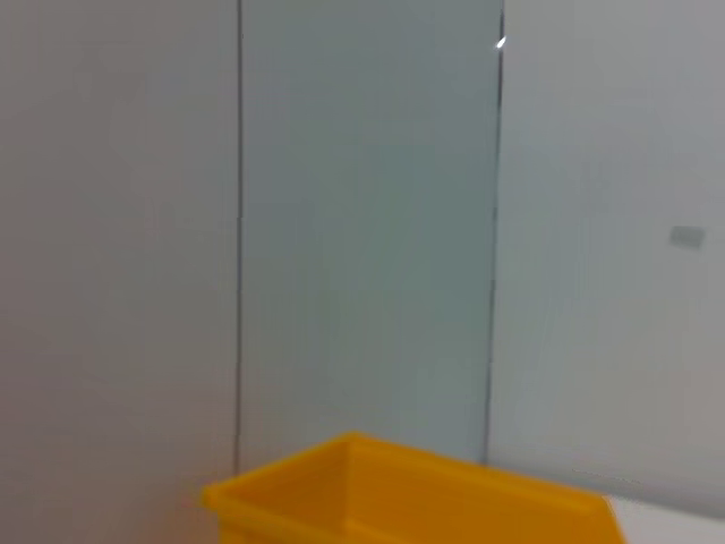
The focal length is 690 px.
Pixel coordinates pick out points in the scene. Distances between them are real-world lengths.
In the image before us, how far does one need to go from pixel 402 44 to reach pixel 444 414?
0.376 metres

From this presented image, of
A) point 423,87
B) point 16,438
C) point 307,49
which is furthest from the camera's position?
point 423,87

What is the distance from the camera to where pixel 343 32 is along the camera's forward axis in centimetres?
55.2

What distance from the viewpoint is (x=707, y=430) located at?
703 mm

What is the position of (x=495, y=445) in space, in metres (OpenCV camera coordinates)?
(0.166, 0.202, 0.821)

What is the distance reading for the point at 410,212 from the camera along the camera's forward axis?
64.9cm

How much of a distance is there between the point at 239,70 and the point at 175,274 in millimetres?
145

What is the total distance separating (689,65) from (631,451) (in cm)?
40.1

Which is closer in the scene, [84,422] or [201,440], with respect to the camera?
[84,422]

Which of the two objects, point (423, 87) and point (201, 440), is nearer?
point (201, 440)

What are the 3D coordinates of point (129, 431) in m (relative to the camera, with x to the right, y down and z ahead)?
(-0.131, 0.091, 0.405)

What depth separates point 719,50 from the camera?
2.223 feet

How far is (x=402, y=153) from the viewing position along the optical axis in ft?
2.074

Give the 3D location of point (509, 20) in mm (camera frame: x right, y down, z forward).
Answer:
(173, -286, 781)

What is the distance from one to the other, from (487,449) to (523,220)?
276 millimetres

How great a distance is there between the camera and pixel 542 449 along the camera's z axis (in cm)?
79.1

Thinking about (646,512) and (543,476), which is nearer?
(646,512)

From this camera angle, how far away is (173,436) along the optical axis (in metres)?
0.432

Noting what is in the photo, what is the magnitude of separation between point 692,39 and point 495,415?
452 mm

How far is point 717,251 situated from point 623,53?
223 millimetres

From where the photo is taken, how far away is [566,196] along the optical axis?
2.494 feet

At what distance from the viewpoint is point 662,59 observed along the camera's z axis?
70.5 cm

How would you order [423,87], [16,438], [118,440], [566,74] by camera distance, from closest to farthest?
[16,438] → [118,440] → [423,87] → [566,74]
